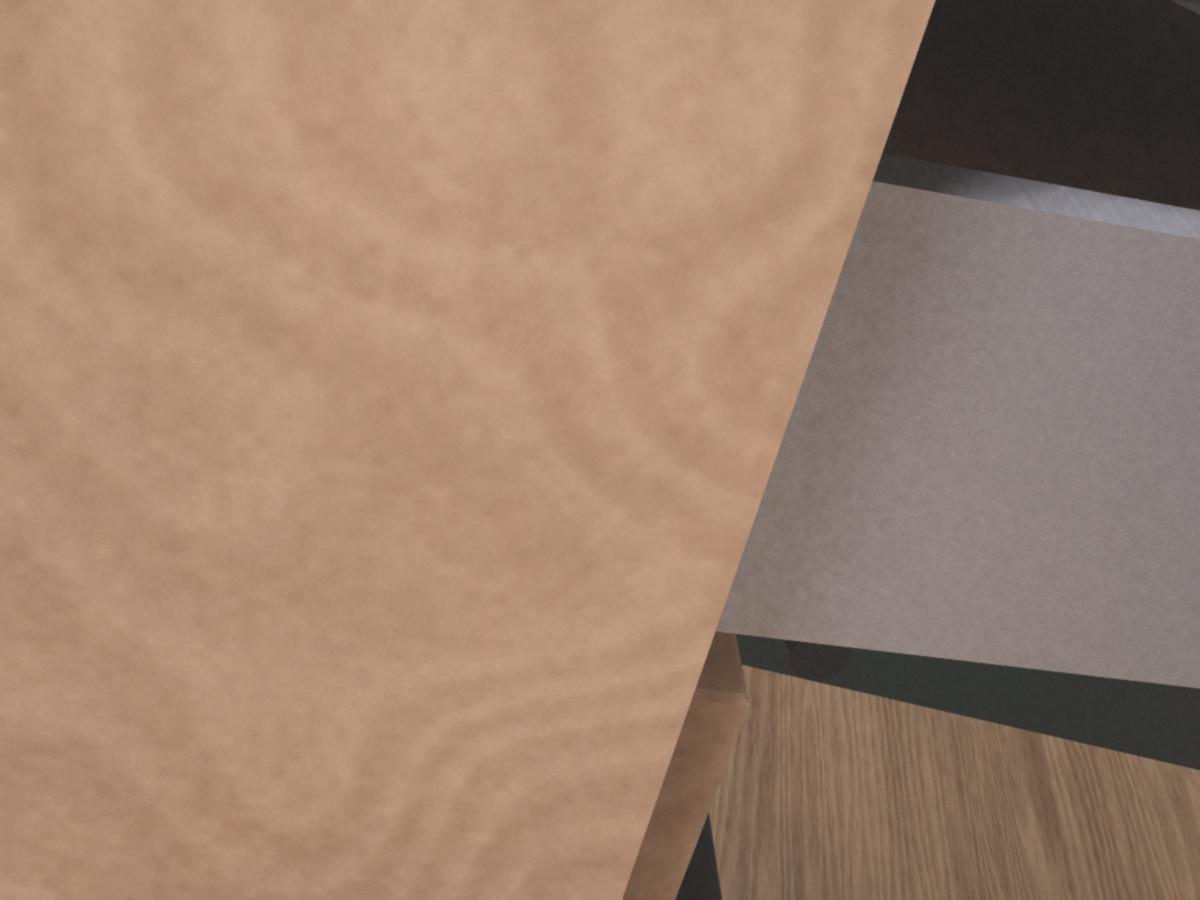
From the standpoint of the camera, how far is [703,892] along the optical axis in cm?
28.8

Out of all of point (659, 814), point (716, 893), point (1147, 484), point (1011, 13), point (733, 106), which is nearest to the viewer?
point (733, 106)

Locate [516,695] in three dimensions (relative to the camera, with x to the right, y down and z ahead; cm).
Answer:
(-1.0, 2.8, 15.5)

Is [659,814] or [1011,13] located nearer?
[659,814]

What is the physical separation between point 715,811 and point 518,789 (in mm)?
336

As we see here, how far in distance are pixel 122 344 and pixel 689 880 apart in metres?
0.204

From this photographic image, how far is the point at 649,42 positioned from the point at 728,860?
0.399m

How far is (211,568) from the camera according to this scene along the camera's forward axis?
5.56 inches

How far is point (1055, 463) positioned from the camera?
15.5cm

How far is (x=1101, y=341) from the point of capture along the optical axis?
0.146 meters

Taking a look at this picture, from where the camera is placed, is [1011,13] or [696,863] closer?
[1011,13]

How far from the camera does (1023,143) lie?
0.596 feet

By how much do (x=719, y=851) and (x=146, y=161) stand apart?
1.310 feet

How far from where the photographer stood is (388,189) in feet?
0.386

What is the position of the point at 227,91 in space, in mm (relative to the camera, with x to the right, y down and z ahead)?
(-31, -30, 112)

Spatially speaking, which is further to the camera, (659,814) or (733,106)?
(659,814)

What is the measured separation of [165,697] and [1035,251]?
0.347 feet

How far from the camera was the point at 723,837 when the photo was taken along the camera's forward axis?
0.475 metres

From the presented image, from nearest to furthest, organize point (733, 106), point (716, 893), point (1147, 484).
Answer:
point (733, 106) < point (1147, 484) < point (716, 893)

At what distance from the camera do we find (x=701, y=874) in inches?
11.48

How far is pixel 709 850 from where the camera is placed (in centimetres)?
29.8

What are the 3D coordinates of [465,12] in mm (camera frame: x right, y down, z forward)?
(-11, -35, 109)
